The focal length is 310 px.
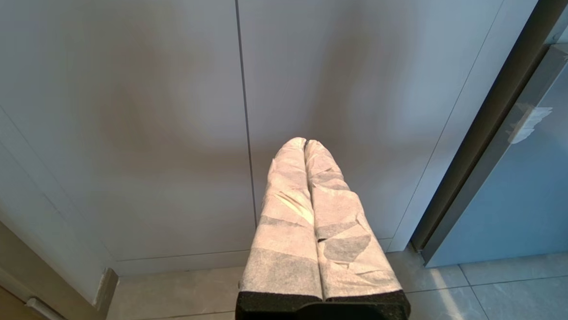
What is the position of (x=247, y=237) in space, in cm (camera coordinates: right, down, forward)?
(-11.4, 24.3, 98.4)

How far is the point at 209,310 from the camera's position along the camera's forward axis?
101.3cm

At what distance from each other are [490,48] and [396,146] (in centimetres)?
27.6

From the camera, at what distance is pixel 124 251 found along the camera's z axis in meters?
0.96

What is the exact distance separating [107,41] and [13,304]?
584mm

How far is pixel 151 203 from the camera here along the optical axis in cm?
81.7

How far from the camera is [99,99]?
0.58 metres

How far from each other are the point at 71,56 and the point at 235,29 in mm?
283

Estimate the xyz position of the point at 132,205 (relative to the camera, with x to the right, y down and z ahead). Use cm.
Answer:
(-39.7, 12.0, 80.9)

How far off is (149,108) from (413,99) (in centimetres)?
55.3

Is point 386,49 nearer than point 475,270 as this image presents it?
Yes

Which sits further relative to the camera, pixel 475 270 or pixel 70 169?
pixel 475 270

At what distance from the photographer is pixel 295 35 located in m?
0.56

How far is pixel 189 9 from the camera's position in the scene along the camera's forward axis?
1.643 feet

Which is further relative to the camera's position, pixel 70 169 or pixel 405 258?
pixel 405 258

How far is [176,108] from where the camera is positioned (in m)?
0.62

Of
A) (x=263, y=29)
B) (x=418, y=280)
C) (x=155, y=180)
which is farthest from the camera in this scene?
(x=418, y=280)

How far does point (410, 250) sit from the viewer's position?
1.18m

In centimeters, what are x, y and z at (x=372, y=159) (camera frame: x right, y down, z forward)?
(22.7, -0.1, 81.0)

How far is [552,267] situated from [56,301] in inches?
62.15

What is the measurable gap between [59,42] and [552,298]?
1538 millimetres

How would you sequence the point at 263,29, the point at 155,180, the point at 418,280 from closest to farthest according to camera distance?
the point at 263,29 → the point at 155,180 → the point at 418,280

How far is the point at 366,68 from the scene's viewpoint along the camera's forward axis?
621 millimetres
